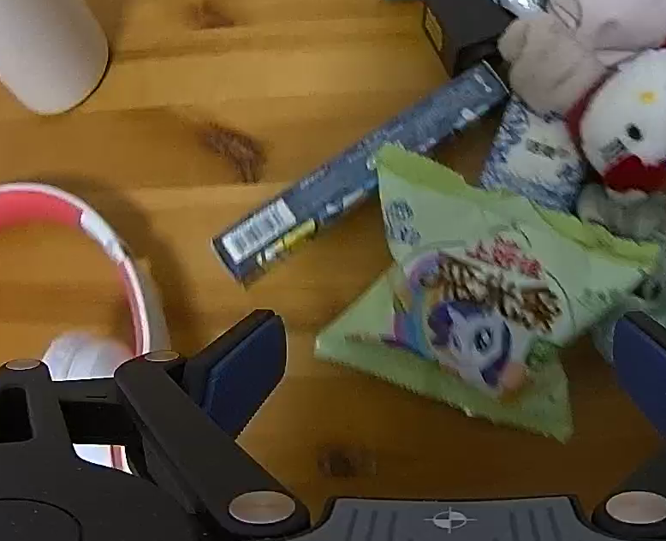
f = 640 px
Please tell me the depth of the surface at column 283, row 20 as seen from the camera. (in cm) About 35.3cm
Which of these is closer to the viewer: the surface at column 596, row 23 or the surface at column 487, row 151? The surface at column 596, row 23
Need to know the nearer one: the surface at column 56, row 394 or the surface at column 295, row 399. The surface at column 56, row 394
Can you tell how far the surface at column 329, row 264 is from the camera, in cm? About 32.3cm
Depth reading at the surface at column 502, row 355, in cm? About 24.8cm
Kindly provide the distance between the surface at column 502, row 355 and the surface at column 487, row 151. (in cm) About 12.5cm
Estimate the distance that separates the surface at column 295, row 399 and the surface at column 329, row 264. (in cm) About 6.9cm
